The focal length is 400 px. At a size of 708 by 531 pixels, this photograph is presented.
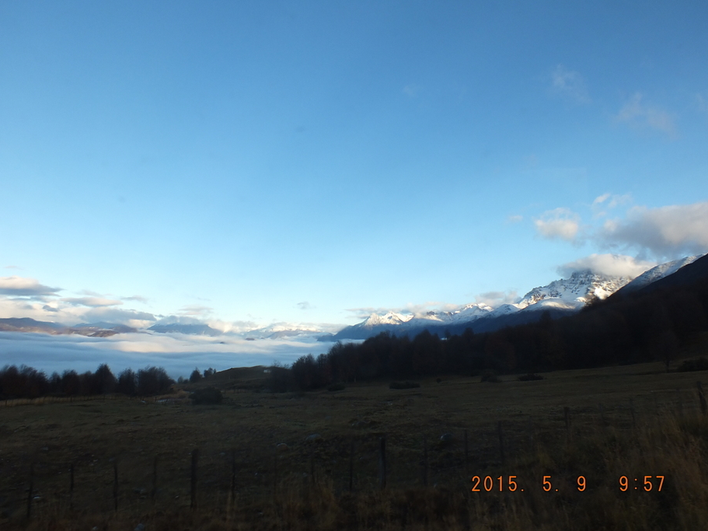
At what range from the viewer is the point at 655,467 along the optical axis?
26.1 ft

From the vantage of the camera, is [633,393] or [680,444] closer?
[680,444]

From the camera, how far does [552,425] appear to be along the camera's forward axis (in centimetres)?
1733

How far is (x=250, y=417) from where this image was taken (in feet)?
116

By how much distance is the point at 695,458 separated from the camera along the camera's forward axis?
755cm

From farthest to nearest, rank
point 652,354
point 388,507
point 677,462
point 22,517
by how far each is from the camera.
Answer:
point 652,354
point 22,517
point 388,507
point 677,462

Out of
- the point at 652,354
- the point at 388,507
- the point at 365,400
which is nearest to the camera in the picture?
the point at 388,507

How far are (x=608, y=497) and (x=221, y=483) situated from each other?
12.8m

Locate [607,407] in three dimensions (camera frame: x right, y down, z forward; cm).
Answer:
(1370, 776, 2215)

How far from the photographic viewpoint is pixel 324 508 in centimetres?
942

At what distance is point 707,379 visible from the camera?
35822 mm

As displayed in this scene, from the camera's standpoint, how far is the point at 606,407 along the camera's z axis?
22.2 metres

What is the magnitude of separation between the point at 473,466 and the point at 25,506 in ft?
51.8

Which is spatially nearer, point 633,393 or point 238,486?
point 238,486

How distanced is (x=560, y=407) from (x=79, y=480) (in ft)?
82.7

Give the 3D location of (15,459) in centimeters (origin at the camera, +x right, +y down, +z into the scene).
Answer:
(-1736, 1000, 1984)

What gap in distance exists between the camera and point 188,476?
1622 cm

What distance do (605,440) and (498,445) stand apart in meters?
5.28

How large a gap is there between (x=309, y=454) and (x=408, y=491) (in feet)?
28.1

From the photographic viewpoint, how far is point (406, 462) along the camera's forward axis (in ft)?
49.3

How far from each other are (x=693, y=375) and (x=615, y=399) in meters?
25.8

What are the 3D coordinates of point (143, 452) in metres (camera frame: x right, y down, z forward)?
(-11.45, 10.16, 21.22)

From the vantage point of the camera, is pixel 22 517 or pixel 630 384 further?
pixel 630 384
